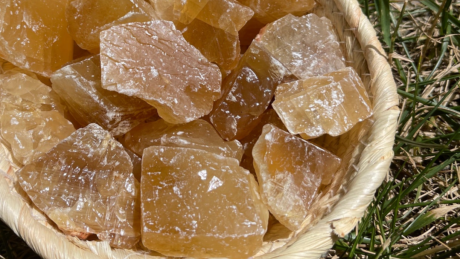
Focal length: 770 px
- Estimate depth: the raw calcite chunk at pixel [199, 205].
[A] 66.1 cm
[B] 32.9 cm
[C] 16.4 cm
- B
- How much distance separates the camera from pixel [118, 34]?
[A] 21.2 cm
[B] 7.6 cm
[C] 35.6 cm
[D] 12.7 cm
- C
- If I'm looking through this camera, how far away is pixel [230, 111]?
[A] 76.3 cm
[B] 157.2 cm
[C] 37.1 cm
- C
- Depth estimate for pixel [428, 121], please.
[A] 58.7 cm
[B] 41.3 cm
[C] 29.0 cm
- B
- Along the viewing direction, how far away is pixel [253, 93]?
[A] 20.5 cm
[B] 36.8 cm
- B
- Say how far the raw calcite chunk at pixel [199, 205] is from pixel [253, 93].
[A] 6.5 cm
[B] 3.9 cm
- A
- How far is pixel [230, 111] to pixel [428, 121]?
[A] 18.8 cm
[B] 11.7 cm
- B
